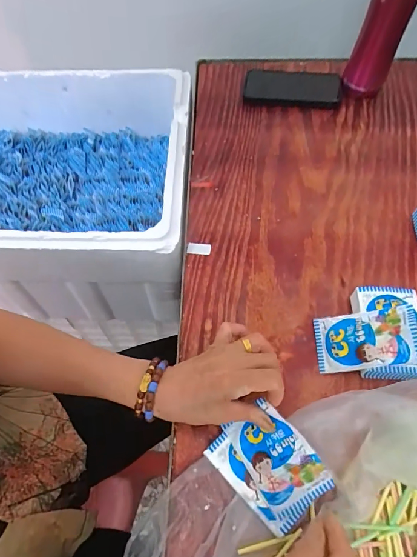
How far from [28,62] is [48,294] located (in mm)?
461

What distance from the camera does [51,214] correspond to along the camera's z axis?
63.8 centimetres

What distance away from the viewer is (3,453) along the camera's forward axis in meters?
0.344

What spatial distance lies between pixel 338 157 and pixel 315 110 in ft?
0.353

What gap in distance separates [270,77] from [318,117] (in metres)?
0.137

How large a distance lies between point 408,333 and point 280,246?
0.636 feet

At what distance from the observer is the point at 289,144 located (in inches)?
23.16

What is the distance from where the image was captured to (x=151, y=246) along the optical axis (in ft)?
1.507

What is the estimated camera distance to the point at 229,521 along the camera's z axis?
305mm

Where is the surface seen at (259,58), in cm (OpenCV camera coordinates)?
(9.6, -41.3, 70.8)

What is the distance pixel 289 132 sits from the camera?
1.961 ft

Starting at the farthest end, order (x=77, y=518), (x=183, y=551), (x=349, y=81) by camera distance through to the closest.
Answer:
(x=349, y=81) → (x=77, y=518) → (x=183, y=551)

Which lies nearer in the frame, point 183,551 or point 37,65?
point 183,551

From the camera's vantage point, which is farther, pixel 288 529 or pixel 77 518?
pixel 77 518

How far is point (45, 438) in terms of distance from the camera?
401 mm

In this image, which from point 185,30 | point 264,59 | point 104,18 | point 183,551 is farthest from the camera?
point 264,59

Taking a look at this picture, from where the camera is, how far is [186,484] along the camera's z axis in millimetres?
323

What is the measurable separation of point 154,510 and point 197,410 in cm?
10.5

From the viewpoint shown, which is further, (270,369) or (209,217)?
(209,217)

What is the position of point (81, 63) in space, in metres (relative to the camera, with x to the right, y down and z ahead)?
(-0.227, -0.374, 0.642)

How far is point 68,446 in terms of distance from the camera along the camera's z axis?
40.9cm

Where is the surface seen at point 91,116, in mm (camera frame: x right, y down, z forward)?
(-247, -330, 744)

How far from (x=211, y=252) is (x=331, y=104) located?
35.5 centimetres
